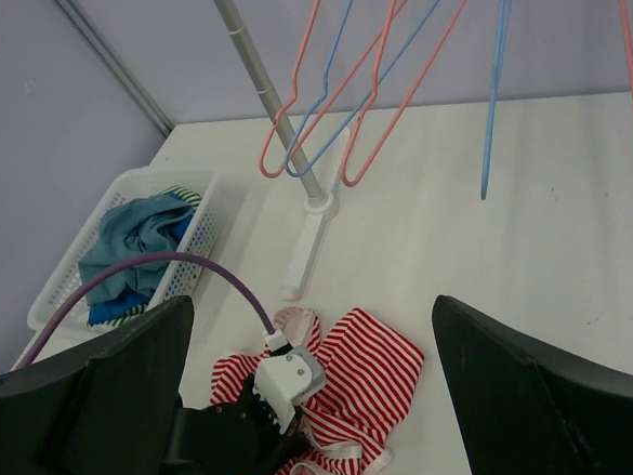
<question>In this picture, how far from the camera is the spot at 113,262?
A) 144 millimeters
B) 647 millimeters
C) 68 millimeters
D) 306 millimeters</question>
<answer>B) 647 millimeters</answer>
<question>Say whether the spot at 215,252 is located less than 1400 millimeters from the camera that shot this.
A) Yes
B) No</question>
<answer>A) Yes</answer>
<question>Which is farther away in this picture, the spot at 463,235 or the spot at 8,39?
A) the spot at 463,235
B) the spot at 8,39</question>
<answer>B) the spot at 8,39</answer>
<question>What's the camera's distance to the spot at 249,239?
A) 765 millimeters
B) 1318 millimeters</question>
<answer>A) 765 millimeters</answer>
<question>Which one is more in the foreground, the spot at 129,68 or the spot at 148,189?
A) the spot at 148,189
B) the spot at 129,68</question>
<answer>A) the spot at 148,189</answer>
<question>Q: distance between the spot at 113,262 and the spot at 129,68?
A) 265 millimeters
B) 565 millimeters</question>
<answer>B) 565 millimeters</answer>
